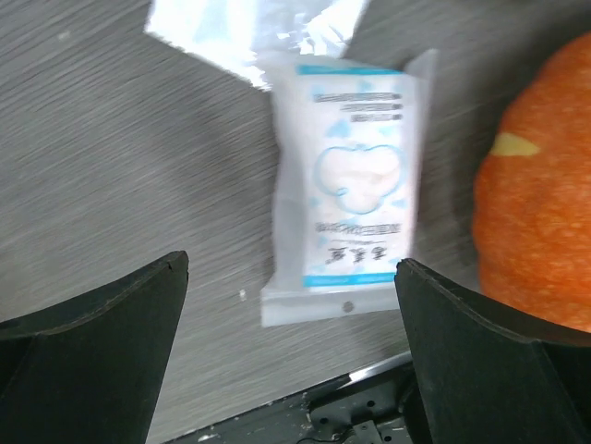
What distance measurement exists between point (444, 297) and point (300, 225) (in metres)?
0.118

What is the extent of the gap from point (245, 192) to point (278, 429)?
20.0 centimetres

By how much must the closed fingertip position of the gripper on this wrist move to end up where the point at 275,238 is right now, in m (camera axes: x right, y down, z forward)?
(-0.010, -0.008, 0.074)

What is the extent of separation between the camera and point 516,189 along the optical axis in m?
0.164

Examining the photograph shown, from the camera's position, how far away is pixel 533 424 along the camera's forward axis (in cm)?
6.7

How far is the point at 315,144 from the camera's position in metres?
0.192

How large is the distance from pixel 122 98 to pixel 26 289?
0.155m

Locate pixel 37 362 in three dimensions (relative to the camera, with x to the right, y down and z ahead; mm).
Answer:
(-47, 25, 65)

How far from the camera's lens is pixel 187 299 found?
0.262 metres

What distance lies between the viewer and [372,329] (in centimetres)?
27.3

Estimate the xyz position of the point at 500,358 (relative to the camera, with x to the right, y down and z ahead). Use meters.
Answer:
(0.042, 0.028, 0.075)

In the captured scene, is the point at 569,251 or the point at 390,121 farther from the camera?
the point at 390,121

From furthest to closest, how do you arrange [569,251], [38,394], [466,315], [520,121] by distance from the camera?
[520,121]
[569,251]
[466,315]
[38,394]

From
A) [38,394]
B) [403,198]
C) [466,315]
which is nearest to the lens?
[38,394]

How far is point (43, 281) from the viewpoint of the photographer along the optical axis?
0.254 meters

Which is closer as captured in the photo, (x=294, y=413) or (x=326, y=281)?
(x=326, y=281)

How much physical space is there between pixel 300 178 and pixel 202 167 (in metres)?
0.072

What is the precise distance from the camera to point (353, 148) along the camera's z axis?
0.193 meters

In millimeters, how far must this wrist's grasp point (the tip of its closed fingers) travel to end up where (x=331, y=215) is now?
63

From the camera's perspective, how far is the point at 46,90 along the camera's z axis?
8.59 inches

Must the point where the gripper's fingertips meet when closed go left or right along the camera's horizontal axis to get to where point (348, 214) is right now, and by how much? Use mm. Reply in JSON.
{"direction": "right", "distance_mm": 32}

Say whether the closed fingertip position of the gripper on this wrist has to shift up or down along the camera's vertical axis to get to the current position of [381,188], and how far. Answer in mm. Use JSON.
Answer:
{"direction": "up", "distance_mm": 36}

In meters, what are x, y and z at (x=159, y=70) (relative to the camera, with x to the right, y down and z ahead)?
(-0.083, -0.091, 0.217)

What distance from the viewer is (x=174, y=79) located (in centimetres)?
21.8

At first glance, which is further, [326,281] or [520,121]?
[326,281]

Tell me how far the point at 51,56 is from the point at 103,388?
21.1 cm

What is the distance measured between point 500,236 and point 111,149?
9.11 inches
